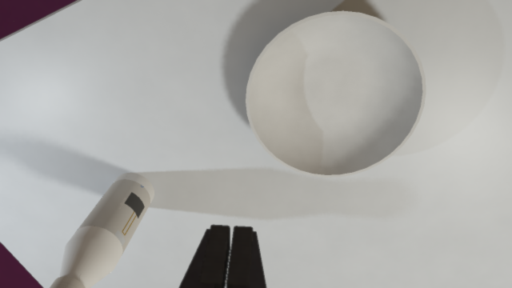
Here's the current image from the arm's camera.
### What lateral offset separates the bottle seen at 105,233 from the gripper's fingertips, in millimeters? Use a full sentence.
I need to move sideways to line up with the bottle seen at 105,233, and the move is 146 mm left.

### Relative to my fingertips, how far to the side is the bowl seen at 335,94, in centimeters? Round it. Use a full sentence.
The lateral shift required before the jaws line up with the bowl seen at 335,94 is 8 cm right.

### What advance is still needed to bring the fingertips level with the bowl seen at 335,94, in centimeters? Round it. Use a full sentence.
To be level with the bowl seen at 335,94, the gripper must still advance 24 cm.

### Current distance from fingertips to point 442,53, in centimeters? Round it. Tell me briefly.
Straight-line range from the fingertips to point 442,53: 30 cm.

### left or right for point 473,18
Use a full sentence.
Relative to the end effector, point 473,18 falls on the right.

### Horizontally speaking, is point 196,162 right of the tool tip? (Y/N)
N

